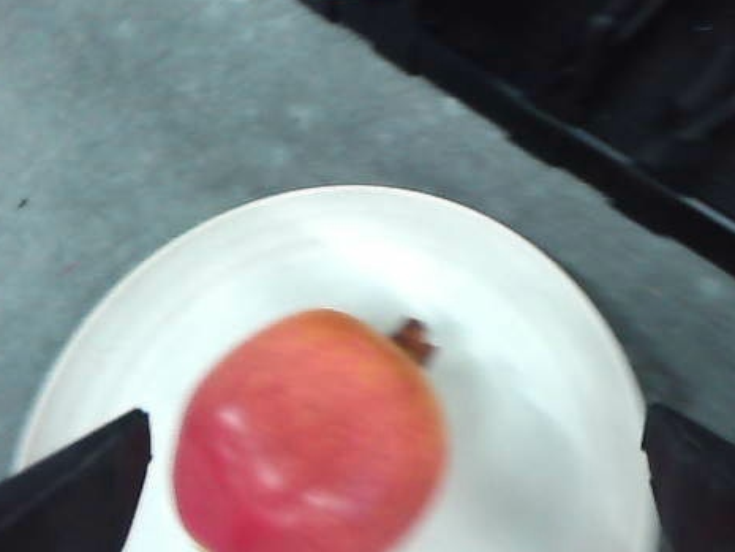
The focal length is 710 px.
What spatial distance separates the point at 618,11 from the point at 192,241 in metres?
0.163

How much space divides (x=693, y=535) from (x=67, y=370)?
0.701ft

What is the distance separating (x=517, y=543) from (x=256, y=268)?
132mm

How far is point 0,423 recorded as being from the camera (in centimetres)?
27.4

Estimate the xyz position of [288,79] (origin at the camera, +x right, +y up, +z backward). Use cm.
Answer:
(-3.5, 8.6, -31.3)

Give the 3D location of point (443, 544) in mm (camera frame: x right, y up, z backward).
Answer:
(25, -87, -233)

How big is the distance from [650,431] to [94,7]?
1.075 feet

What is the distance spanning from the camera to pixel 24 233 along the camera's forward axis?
30.4 centimetres

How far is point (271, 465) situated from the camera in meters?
0.175

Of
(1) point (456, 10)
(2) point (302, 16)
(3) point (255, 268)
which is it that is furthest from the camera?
(2) point (302, 16)

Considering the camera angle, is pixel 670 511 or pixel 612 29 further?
pixel 612 29

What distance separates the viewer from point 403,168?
11.36 inches

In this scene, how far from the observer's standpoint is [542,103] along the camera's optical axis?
0.259m

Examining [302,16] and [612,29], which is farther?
[302,16]

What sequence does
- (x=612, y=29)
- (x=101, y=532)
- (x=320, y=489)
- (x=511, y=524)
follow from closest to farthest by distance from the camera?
(x=101, y=532)
(x=320, y=489)
(x=612, y=29)
(x=511, y=524)

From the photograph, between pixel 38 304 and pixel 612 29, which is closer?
pixel 612 29

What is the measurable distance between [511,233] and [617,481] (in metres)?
0.086

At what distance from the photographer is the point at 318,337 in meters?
0.195

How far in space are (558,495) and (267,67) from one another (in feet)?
0.700

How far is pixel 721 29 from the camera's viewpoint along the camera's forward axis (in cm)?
27.1

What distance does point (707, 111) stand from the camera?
0.817 ft

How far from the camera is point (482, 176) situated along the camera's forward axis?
0.922ft

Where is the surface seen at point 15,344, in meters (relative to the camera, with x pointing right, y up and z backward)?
(-0.137, -0.026, -0.286)
